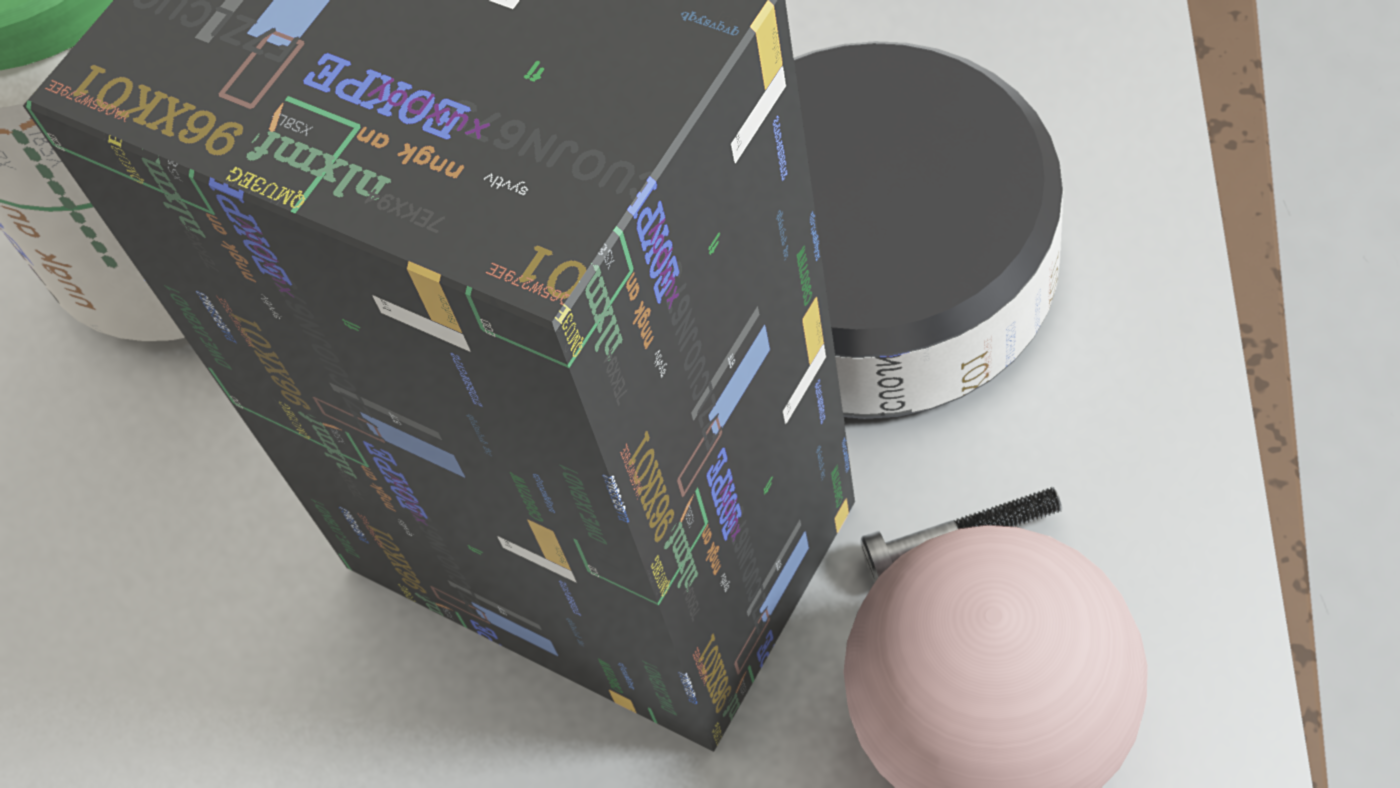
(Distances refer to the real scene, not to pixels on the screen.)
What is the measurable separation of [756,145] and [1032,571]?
0.103m

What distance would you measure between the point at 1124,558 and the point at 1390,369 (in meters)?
1.202

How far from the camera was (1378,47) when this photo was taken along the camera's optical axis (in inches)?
65.48

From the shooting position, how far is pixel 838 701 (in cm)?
38.8

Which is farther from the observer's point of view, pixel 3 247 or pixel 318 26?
pixel 3 247

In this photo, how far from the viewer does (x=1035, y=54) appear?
46.6 centimetres

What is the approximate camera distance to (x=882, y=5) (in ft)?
1.576

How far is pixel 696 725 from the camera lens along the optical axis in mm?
375

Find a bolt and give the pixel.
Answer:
(995, 515)

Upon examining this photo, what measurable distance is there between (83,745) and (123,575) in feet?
0.132

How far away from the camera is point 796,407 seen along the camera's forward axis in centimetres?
34.8

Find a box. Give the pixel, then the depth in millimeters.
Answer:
(500,303), 248 millimeters

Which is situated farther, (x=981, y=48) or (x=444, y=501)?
(x=981, y=48)

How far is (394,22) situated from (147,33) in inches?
1.51

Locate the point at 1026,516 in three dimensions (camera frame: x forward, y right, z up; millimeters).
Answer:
(396, 69, -26)

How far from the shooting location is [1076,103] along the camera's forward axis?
0.457m

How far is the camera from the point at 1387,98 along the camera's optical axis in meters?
1.635

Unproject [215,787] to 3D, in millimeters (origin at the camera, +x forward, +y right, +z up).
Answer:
(397, -102, -83)
